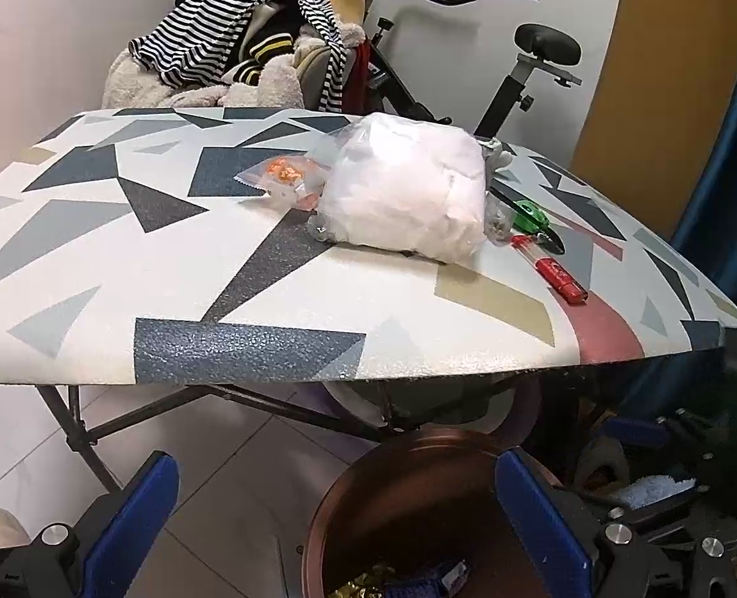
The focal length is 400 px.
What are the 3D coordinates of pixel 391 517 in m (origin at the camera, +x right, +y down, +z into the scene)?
(0.033, 0.262, 0.425)

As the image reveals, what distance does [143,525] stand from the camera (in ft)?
0.240

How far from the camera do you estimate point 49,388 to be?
281 mm

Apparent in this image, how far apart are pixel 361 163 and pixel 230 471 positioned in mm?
568

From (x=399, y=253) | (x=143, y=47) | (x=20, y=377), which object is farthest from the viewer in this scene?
(x=143, y=47)

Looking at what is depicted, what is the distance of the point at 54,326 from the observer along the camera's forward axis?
0.162m

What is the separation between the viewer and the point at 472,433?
0.355 m

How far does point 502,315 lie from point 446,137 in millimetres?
131

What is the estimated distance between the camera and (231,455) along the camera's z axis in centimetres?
62.5

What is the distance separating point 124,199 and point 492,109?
1100mm

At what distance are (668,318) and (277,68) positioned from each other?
2.600 feet

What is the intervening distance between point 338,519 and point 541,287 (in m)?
0.256

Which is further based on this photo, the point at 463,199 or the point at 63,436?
the point at 63,436

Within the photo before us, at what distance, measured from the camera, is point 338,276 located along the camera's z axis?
23.8 cm

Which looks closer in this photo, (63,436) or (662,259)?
(662,259)

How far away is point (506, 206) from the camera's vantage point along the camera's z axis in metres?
0.321

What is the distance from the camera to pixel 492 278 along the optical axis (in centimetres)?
27.7

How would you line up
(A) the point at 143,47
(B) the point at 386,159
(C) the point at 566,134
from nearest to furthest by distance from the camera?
(B) the point at 386,159
(A) the point at 143,47
(C) the point at 566,134

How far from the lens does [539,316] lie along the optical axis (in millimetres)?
252

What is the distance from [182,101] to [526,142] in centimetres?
114.4

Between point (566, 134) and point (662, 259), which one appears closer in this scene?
point (662, 259)

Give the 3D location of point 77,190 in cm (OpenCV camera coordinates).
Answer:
(-26.5, -11.0, 28.3)

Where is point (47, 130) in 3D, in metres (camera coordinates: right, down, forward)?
(-0.842, -0.491, 0.727)
